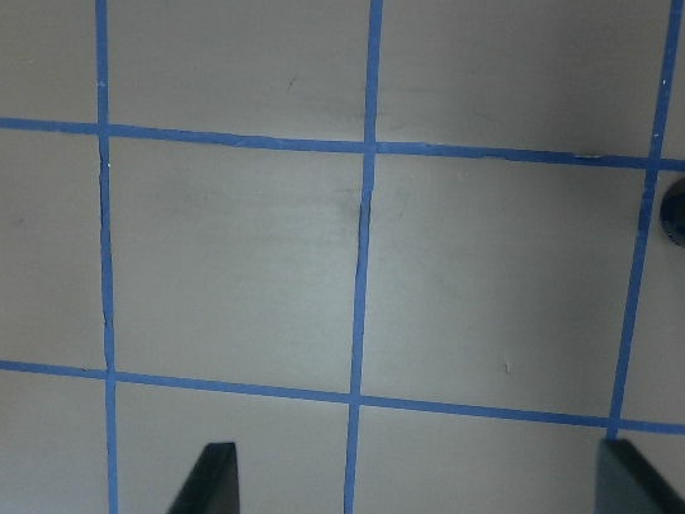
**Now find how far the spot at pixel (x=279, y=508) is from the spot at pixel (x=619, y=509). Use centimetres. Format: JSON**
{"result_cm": 52.3}

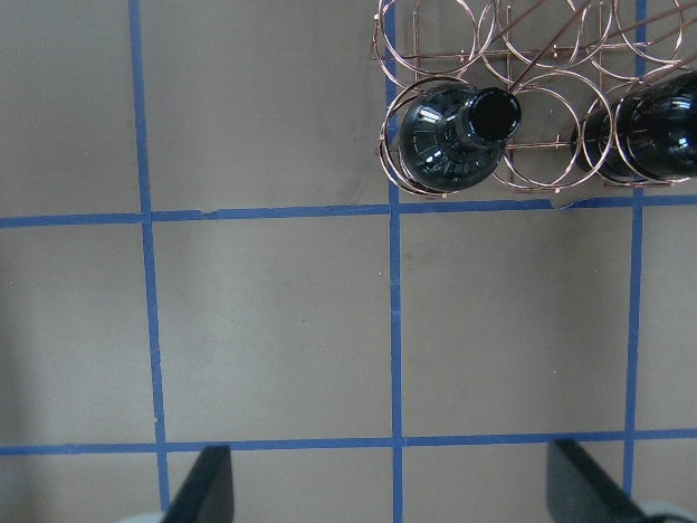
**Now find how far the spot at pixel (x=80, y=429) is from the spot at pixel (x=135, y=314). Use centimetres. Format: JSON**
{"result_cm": 13.9}

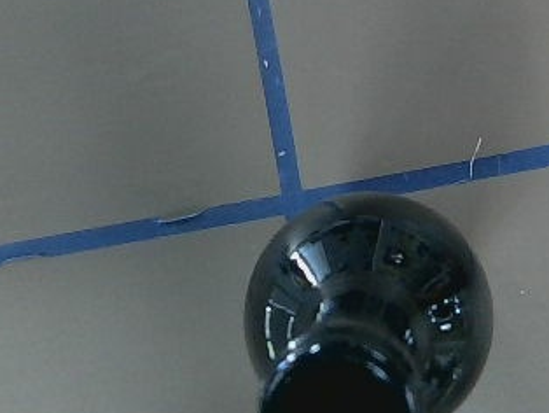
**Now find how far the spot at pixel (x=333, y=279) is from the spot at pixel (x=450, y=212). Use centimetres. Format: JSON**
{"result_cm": 17.3}

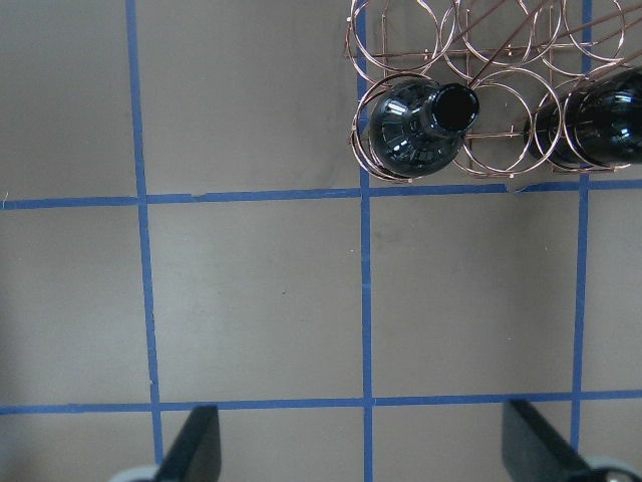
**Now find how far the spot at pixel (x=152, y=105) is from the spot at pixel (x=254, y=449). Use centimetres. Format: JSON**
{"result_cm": 40.6}

